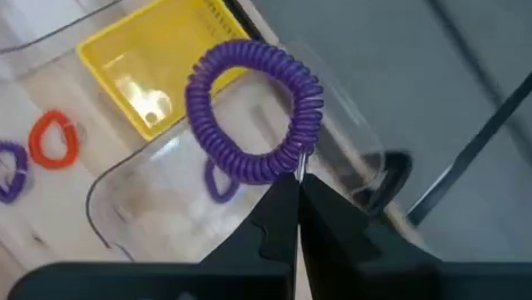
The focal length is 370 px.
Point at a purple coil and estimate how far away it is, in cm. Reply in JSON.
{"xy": [252, 169], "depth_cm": 12.1}
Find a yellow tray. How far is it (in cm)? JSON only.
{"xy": [141, 53], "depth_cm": 40.5}
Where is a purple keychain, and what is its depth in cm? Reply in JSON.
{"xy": [2, 193], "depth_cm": 34.0}
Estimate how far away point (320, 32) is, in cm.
153.1
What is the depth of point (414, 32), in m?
1.72
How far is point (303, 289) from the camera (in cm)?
43.7
